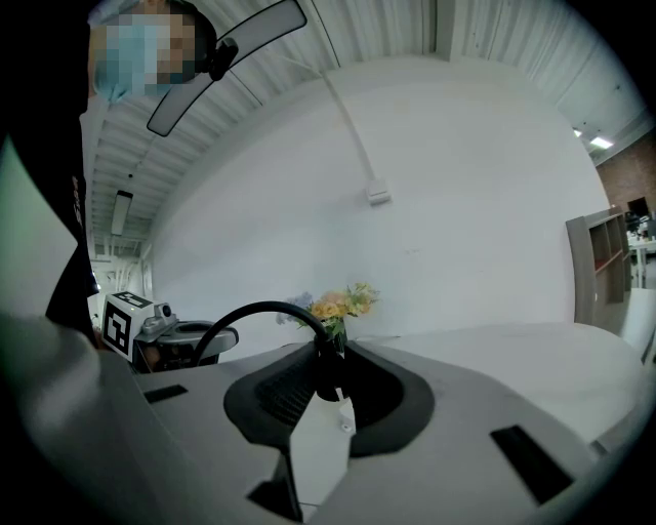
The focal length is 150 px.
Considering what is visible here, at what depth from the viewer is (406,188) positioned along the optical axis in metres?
0.583

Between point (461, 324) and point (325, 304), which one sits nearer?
point (325, 304)

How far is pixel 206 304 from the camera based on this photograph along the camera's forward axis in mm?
983

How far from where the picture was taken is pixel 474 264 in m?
0.487

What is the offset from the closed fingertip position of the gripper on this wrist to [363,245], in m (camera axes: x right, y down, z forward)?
(0.143, -0.130, 0.525)

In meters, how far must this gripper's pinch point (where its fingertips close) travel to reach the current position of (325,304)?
0.317

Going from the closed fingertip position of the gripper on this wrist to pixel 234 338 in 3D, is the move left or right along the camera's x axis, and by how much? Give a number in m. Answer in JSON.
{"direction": "left", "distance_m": 0.120}

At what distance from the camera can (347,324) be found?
2.094ft

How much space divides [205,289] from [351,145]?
53.84 inches

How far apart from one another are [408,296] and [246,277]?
2.765 feet

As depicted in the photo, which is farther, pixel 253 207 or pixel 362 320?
pixel 253 207

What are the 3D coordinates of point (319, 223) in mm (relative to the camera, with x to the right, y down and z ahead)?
(-52, -190, 699)

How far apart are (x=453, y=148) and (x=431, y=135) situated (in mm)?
125

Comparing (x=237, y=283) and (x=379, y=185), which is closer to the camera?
(x=379, y=185)

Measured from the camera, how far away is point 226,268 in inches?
35.61

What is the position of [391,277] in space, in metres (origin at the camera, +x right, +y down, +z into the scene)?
(0.241, 0.053, 0.592)

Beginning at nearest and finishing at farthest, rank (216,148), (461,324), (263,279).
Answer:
(461,324), (263,279), (216,148)

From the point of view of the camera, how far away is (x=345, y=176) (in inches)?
26.31

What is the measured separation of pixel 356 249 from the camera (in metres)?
0.640

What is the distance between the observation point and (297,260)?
2.384 feet

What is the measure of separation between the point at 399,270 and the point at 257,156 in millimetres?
1123

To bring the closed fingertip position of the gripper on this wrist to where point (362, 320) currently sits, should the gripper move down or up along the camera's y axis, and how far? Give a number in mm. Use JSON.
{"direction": "down", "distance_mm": 183}

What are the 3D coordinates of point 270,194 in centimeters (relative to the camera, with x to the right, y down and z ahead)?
(-34.6, -40.0, 80.8)

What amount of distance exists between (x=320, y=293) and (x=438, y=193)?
0.674 metres

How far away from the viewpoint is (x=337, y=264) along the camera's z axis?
663 millimetres

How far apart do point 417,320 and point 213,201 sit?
5.039 feet

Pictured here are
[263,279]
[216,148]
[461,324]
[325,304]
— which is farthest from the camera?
[216,148]
